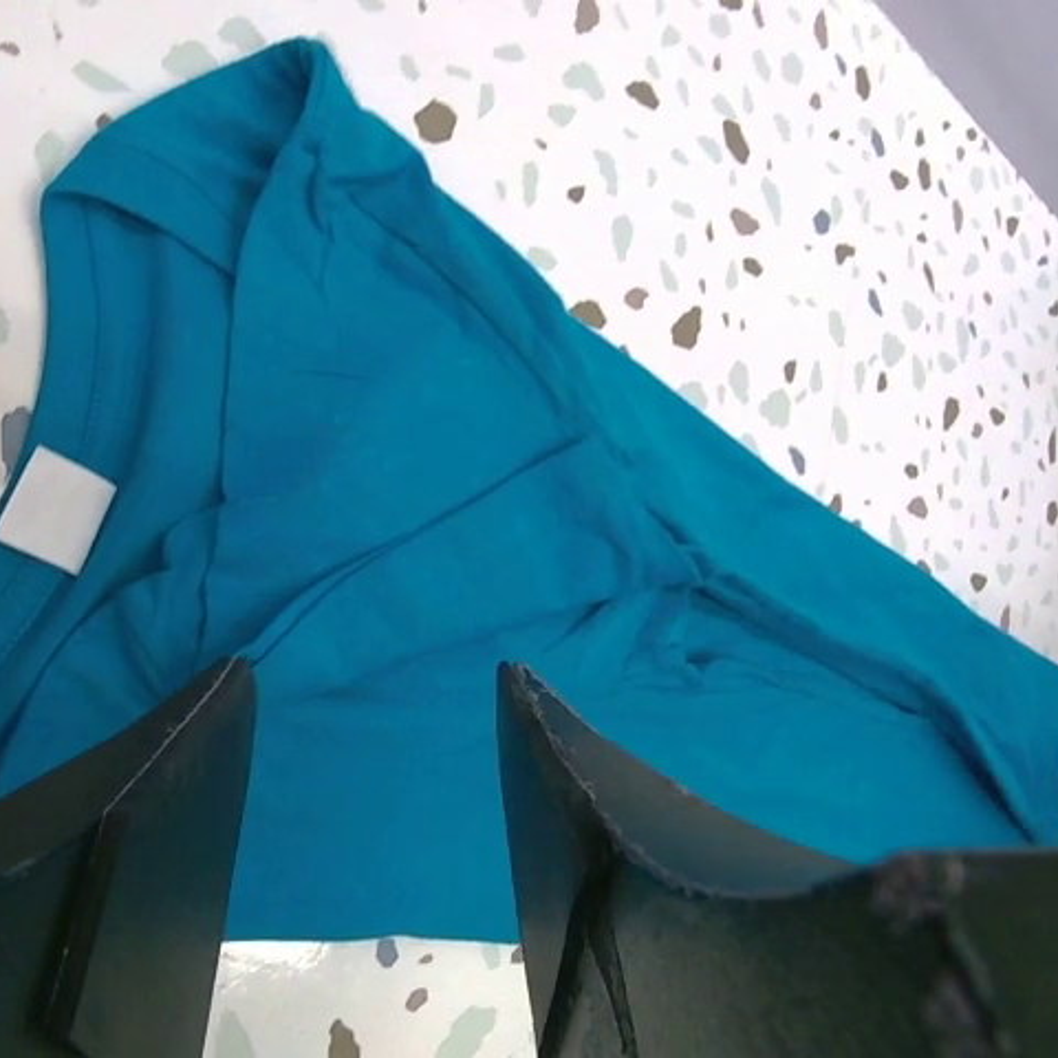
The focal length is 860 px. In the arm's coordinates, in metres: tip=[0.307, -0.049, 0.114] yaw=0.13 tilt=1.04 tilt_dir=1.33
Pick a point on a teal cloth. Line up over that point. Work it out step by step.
Teal cloth: pixel (397, 483)
Where the gripper would land: (185, 655)
Error right in the picture ≈ 0.069 m
Error up in the picture ≈ 0.054 m
Picture right, in the arm's axes = (cos(yaw), sin(yaw)) = (cos(0.13), sin(0.13)) = (0.992, 0.130)
Picture up, in the arm's axes = (-sin(yaw), cos(yaw)) = (-0.130, 0.992)
Move = error right * picture right + error up * picture up = 0.069 * (0.992, 0.130) + 0.054 * (-0.130, 0.992) = (0.061, 0.063) m
Target = tip + move = (0.307, -0.049) + (0.061, 0.063) = (0.368, 0.014) m
Length of the move = sqrt(0.061^2 + 0.063^2) = 0.088 m
Already lined up (within 0.02 m)? 0.088 >= 0.02, so no
